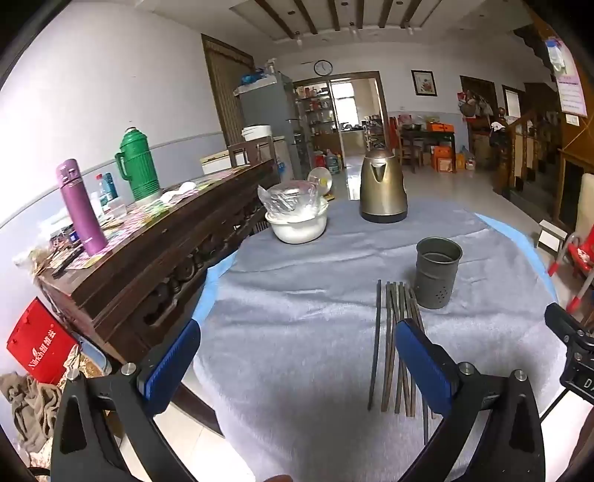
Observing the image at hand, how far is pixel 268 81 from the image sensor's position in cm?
234.0

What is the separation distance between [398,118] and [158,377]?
4892 millimetres

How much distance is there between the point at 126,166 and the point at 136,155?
6.5 cm

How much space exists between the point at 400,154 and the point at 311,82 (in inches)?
90.84

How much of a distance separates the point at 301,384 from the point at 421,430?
177 millimetres

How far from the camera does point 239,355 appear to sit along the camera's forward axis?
34.5 centimetres

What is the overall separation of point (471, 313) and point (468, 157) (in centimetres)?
471.9

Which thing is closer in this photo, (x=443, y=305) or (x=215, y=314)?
(x=443, y=305)

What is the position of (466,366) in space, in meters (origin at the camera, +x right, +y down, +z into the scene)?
(0.067, 0.044, 0.063)

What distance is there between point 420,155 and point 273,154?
347.7cm

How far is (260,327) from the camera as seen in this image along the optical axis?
1.291 ft

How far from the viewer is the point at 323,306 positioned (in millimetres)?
407

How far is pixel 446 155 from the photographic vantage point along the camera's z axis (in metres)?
3.207

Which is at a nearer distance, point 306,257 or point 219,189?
point 306,257

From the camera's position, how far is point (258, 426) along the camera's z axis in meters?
0.232

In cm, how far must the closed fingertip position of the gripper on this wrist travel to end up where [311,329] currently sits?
25.5

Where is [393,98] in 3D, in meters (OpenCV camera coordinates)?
(1.924, -3.089, 3.427)

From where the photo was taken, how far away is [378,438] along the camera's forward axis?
0.190 meters

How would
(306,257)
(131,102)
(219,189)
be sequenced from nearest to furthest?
(306,257)
(219,189)
(131,102)

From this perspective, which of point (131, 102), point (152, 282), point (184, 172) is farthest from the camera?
point (184, 172)

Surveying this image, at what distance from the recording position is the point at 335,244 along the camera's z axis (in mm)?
597

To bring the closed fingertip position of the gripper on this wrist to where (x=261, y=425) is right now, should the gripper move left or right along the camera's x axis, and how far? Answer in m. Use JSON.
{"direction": "left", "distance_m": 0.045}

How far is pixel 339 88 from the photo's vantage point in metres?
3.774

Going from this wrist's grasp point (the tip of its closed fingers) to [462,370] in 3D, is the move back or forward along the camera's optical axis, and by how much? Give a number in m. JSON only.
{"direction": "back", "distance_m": 0.068}

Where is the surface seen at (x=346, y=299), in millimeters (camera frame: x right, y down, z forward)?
(94, 83, 412)

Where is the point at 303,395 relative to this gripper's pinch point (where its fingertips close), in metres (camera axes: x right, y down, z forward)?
(0.010, 0.155, 0.135)

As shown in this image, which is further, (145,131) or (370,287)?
(145,131)
